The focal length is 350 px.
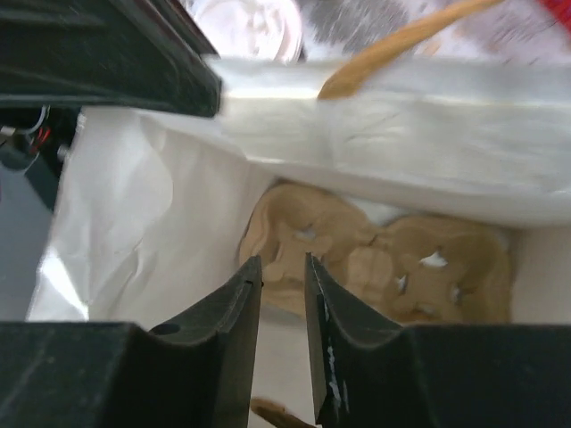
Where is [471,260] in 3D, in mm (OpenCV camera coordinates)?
(144, 33, 270)

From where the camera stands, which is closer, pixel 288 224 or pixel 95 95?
pixel 95 95

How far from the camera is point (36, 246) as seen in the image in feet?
1.549

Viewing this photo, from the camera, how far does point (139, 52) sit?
0.312 feet

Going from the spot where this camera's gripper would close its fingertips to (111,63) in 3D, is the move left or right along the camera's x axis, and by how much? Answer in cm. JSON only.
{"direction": "left", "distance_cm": 4.8}

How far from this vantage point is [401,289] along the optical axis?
11.21 inches

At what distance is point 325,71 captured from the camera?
0.338 ft

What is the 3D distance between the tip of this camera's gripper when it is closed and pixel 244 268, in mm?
28

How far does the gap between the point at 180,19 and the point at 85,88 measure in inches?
1.37

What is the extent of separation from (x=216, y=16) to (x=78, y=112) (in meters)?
0.214

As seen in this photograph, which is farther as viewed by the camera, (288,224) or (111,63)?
(288,224)

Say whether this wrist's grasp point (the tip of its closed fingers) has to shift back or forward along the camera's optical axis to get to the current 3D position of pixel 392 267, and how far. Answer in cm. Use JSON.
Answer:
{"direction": "forward", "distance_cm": 13.5}

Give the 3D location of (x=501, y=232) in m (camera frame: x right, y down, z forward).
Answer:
(0.165, 0.011, 0.265)

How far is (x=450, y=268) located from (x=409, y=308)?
0.045 meters

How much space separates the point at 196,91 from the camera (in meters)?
0.104

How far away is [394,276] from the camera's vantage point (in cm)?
28.4

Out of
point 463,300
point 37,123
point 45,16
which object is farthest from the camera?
point 37,123

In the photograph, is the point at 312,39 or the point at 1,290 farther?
the point at 1,290

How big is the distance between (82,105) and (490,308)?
0.283 metres

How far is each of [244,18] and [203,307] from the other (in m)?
0.371

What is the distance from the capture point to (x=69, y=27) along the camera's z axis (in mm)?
90

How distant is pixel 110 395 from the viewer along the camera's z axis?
1.20 inches

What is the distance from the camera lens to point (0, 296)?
48.5 centimetres

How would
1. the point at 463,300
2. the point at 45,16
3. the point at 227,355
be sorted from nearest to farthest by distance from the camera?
the point at 227,355
the point at 45,16
the point at 463,300

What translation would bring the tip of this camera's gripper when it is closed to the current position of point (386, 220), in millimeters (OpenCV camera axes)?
(86, -17, 144)

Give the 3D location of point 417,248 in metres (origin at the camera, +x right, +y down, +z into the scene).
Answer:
(0.106, 0.024, 0.281)

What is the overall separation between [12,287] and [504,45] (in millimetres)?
648
